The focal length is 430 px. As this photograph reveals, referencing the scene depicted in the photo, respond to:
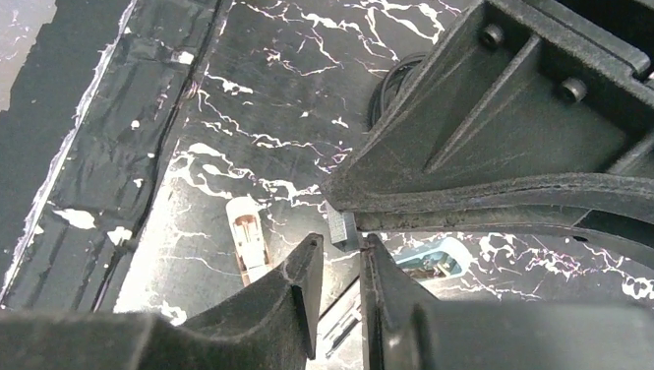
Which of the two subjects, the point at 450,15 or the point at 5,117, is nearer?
the point at 5,117

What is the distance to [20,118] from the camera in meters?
0.364

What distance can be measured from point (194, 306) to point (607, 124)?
346 mm

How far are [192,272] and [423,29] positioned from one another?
331 millimetres

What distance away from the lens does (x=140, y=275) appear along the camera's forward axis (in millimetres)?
367

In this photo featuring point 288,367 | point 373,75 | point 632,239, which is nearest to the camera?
point 288,367

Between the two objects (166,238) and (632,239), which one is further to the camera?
(166,238)

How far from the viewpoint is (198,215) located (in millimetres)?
382

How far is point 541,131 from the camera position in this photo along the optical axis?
114mm

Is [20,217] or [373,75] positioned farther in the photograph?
[373,75]

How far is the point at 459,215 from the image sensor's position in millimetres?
134

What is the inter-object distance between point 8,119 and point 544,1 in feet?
1.319

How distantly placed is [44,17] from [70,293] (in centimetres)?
23.1

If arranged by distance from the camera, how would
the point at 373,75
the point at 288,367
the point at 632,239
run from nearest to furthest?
the point at 288,367 < the point at 632,239 < the point at 373,75

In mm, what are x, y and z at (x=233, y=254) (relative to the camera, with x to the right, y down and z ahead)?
(-81, 61, 383)

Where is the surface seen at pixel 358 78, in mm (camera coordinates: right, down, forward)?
(32, -106, 426)

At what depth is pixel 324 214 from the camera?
40.3 cm

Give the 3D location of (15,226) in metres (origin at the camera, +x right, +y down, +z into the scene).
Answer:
(-0.245, 0.033, 0.354)

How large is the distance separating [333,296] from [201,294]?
0.117 m

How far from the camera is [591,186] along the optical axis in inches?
3.78

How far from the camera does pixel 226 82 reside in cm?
40.1

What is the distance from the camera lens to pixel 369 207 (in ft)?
0.434

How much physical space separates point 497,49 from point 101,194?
1.138 feet
